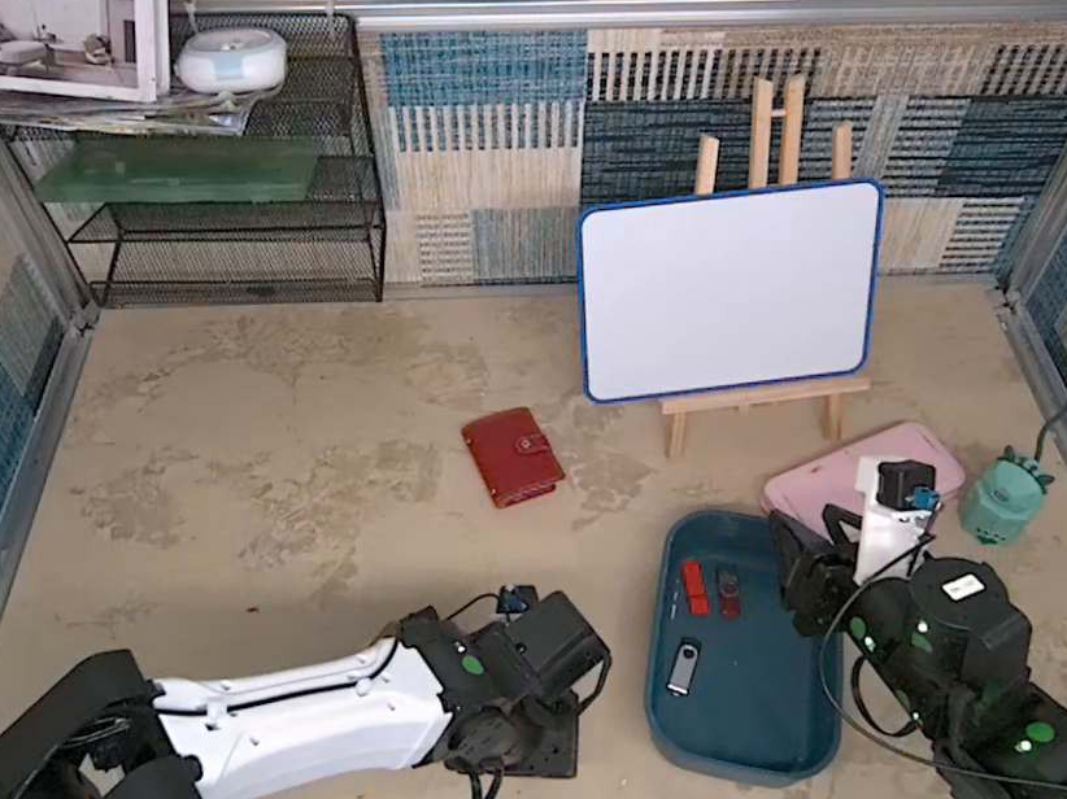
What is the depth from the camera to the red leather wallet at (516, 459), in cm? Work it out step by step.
Opposite edges: (493, 413), (539, 505)
Physical size ≈ 11.6 cm
Apparent size = √((539 - 493)² + (505 - 413)²) = 103 px
Focal length ≈ 980 px
Distance = focal length · physical size / apparent size = 980 · 11.6 / 103 = 110.4 cm
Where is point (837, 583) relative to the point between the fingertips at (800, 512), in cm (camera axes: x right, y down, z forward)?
-0.2, 3.7, -10.1
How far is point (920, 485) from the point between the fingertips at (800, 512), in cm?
14.3
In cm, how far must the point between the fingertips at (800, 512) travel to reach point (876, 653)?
14.9
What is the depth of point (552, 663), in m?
0.68
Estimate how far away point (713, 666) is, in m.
0.92
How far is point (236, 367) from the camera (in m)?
1.16
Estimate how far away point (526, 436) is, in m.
1.08
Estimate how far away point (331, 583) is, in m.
0.99
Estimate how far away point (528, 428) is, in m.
1.09
